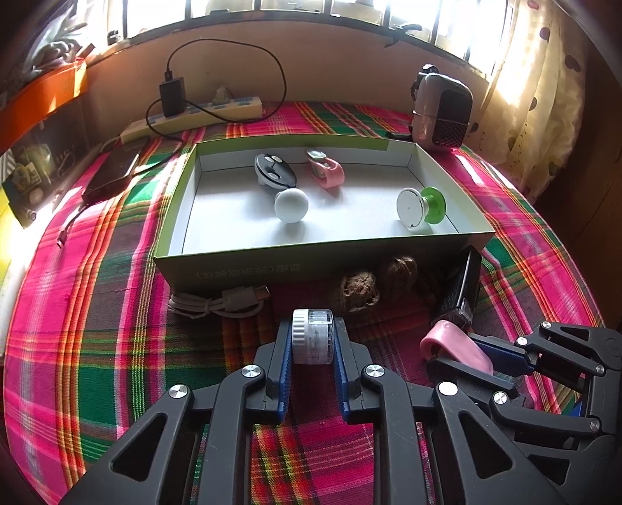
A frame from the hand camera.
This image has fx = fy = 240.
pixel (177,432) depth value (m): 0.05
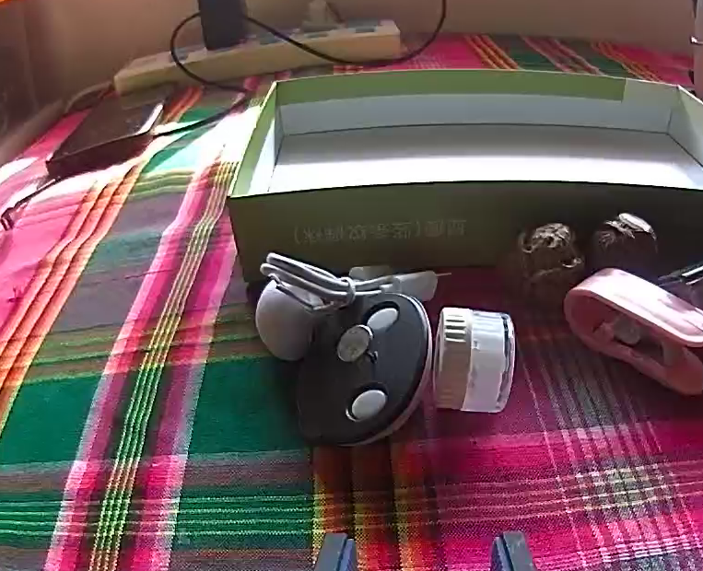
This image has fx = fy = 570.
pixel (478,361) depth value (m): 0.14
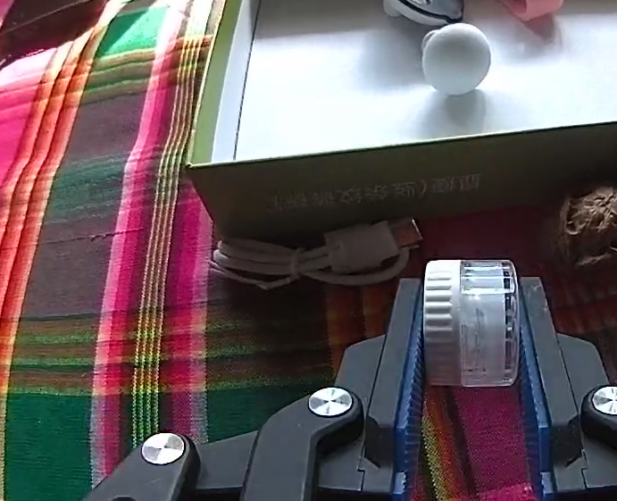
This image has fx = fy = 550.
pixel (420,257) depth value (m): 0.16
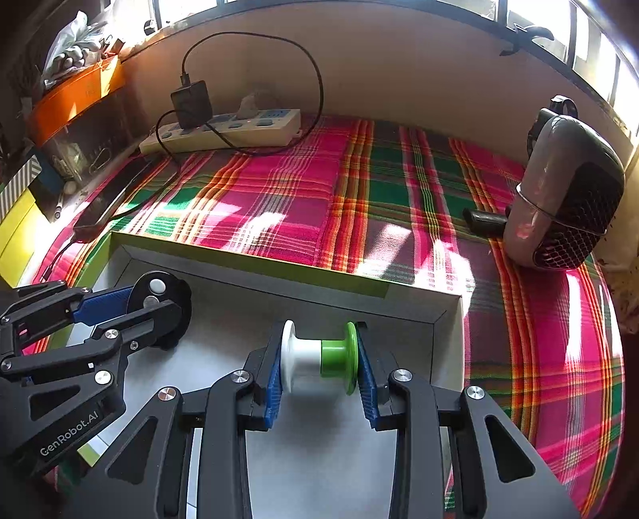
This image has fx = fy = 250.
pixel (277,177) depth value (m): 0.22
